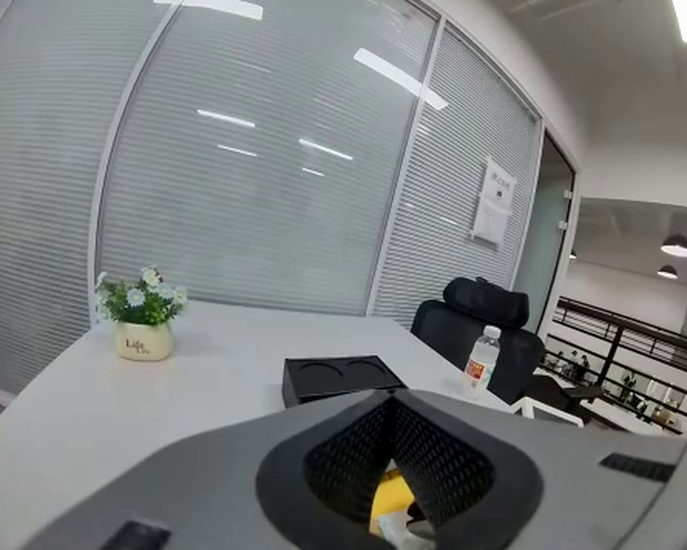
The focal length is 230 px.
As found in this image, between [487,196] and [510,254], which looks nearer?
[487,196]

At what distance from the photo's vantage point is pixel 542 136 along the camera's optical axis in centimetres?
124.7

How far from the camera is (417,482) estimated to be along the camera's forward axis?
0.075 m

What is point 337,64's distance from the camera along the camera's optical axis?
79.0 centimetres

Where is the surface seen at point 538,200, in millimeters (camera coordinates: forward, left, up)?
(1944, -2111, 848)

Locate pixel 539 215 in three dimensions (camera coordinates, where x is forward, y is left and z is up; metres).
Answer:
(1.932, -2.101, 0.662)

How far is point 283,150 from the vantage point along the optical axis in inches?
32.57

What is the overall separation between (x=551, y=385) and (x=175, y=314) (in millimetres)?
1661

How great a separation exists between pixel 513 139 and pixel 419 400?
1.843 m

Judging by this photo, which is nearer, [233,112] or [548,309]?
[233,112]

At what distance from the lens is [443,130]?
101.6cm

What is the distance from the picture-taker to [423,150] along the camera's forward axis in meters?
1.007

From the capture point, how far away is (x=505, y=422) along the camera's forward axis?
61 mm

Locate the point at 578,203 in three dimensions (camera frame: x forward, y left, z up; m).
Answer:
(1.633, -2.429, 0.778)

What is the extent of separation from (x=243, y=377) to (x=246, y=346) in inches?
5.34

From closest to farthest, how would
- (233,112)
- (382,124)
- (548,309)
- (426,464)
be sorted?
(426,464)
(233,112)
(382,124)
(548,309)

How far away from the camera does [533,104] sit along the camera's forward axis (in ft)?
3.733

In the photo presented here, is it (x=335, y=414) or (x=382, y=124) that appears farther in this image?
(x=382, y=124)

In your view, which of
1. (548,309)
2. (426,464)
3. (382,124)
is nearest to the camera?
(426,464)

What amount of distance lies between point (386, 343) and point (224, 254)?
671mm

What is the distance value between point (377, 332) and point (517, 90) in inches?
74.72

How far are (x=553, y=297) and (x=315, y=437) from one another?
107.75 inches

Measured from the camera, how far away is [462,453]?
0.181 feet
